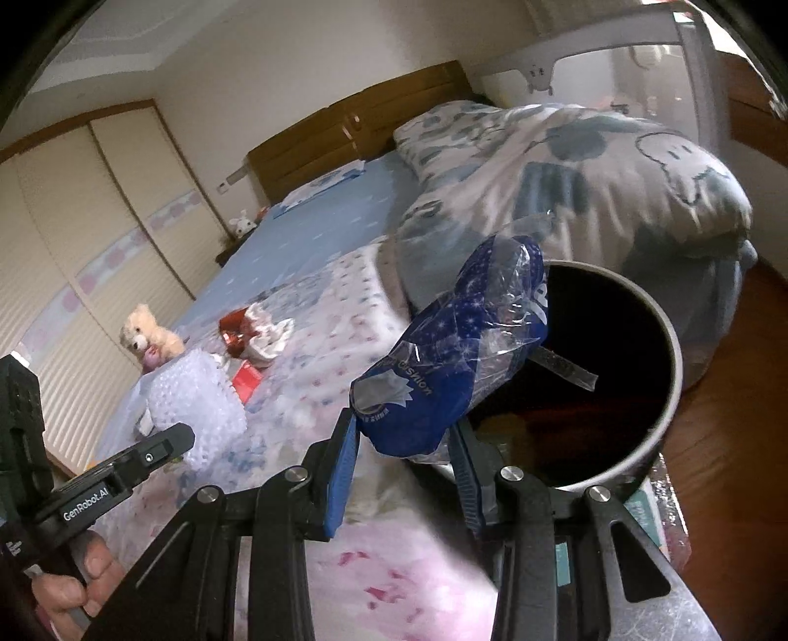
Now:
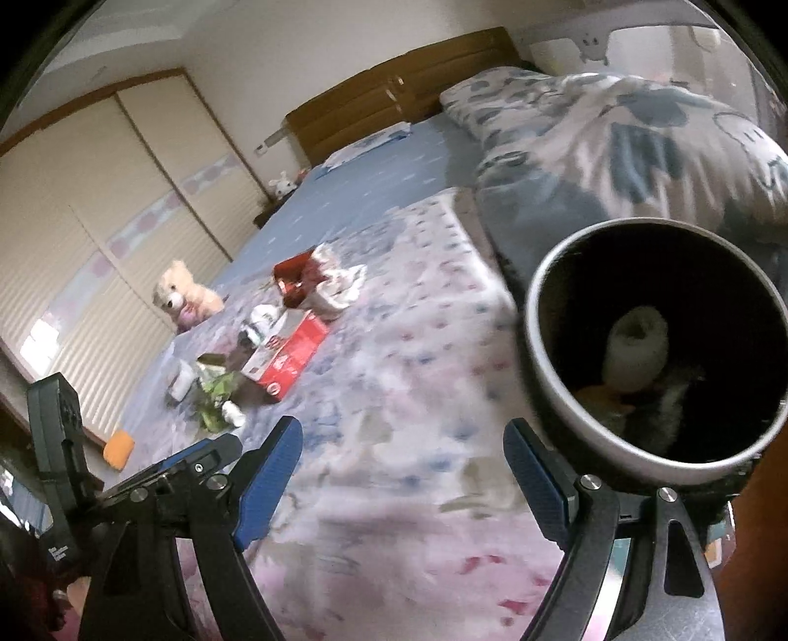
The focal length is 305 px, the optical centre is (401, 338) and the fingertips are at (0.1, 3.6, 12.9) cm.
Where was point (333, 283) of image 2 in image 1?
[263, 337]
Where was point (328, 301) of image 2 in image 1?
[259, 353]
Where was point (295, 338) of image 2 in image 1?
[235, 384]
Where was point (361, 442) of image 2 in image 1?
[277, 466]
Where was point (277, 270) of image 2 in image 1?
[221, 324]
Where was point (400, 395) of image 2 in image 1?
[307, 430]
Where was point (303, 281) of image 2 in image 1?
[242, 333]
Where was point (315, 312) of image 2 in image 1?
[250, 362]
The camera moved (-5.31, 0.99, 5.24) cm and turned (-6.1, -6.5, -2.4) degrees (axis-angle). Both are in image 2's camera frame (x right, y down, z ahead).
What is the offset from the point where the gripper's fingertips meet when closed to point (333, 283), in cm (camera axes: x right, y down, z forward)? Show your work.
Match in image 1: (263, 337)
Lens distortion: too large to triangulate
Depth ~ 28.1 cm
Right of the camera ~ -6.4 cm
Down from the camera ~ -5.2 cm
Offset = (right, down, depth) - fingertips = (-6.4, -5.2, 28.1) - (0.1, 3.6, 12.9) = (-6.5, -8.8, 15.2) cm
Between the fingers? no
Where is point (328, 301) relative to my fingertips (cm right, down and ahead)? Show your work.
Match in image 1: (259, 353)
Lens distortion: too large to triangulate
Depth ~ 28.1 cm
Right of the camera ~ -6.9 cm
Down from the camera ~ -3.5 cm
Offset = (right, down, depth) - fingertips = (-6.9, -3.5, 28.1) - (0.1, 3.6, 12.9) = (-7.0, -7.1, 15.2) cm
Between the fingers? no
